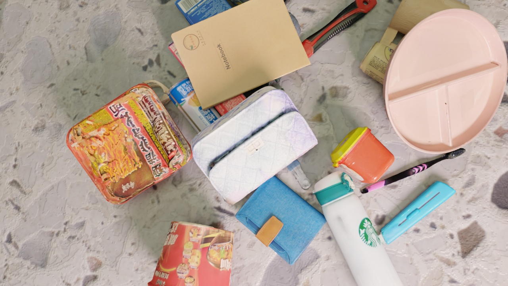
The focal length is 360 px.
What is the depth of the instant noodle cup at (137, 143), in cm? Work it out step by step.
Edge pixels: (87, 174), (172, 118)
True size ≈ 18.6 cm
Size in the image = √((172 - 87)² + (174 - 118)²) = 102 px
Depth = focal length × true size / size in the image = 360 × 18.6 / 102 = 65.6 cm
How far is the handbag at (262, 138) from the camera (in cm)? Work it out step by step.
Edge pixels: (205, 176), (297, 109)
True size ≈ 19.3 cm
Size in the image = √((297 - 205)² + (176 - 109)²) = 114 px
Depth = focal length × true size / size in the image = 360 × 19.3 / 114 = 60.9 cm
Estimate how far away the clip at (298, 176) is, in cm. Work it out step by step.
Edge pixels: (291, 163), (309, 187)
True size ≈ 5.5 cm
Size in the image = √((309 - 291)² + (187 - 163)²) = 30 px
Depth = focal length × true size / size in the image = 360 × 5.5 / 30 = 66.0 cm
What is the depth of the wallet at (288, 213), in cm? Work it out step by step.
Edge pixels: (252, 194), (310, 243)
True size ≈ 13.4 cm
Size in the image = √((310 - 252)² + (243 - 194)²) = 76 px
Depth = focal length × true size / size in the image = 360 × 13.4 / 76 = 63.5 cm
